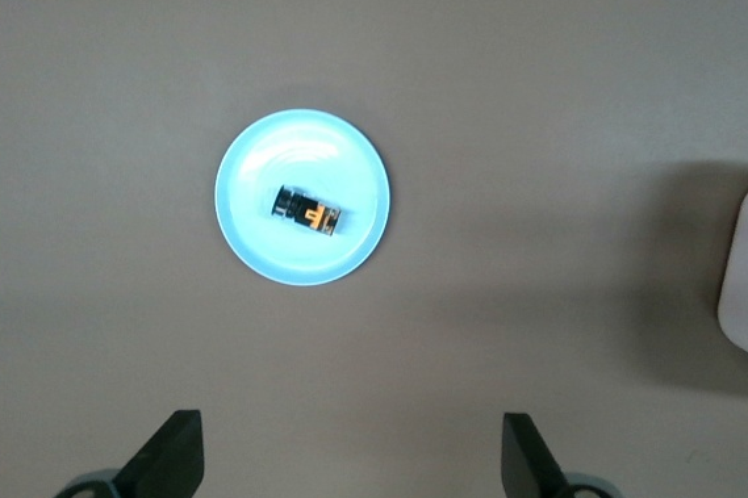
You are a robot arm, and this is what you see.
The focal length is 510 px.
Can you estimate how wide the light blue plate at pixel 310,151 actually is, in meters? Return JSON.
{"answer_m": 0.185}
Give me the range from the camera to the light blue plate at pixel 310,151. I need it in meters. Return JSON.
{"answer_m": 0.542}
